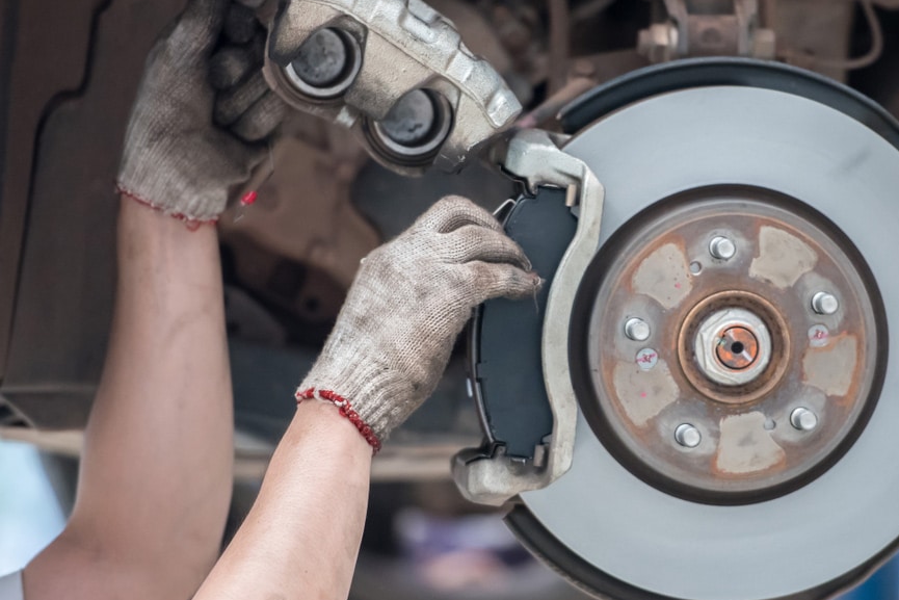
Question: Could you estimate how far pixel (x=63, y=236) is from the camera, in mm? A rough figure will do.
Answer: 1139

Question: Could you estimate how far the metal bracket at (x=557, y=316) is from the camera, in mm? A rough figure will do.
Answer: 937

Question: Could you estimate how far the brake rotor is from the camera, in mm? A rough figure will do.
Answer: 951

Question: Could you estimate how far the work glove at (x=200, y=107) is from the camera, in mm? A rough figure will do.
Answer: 1029

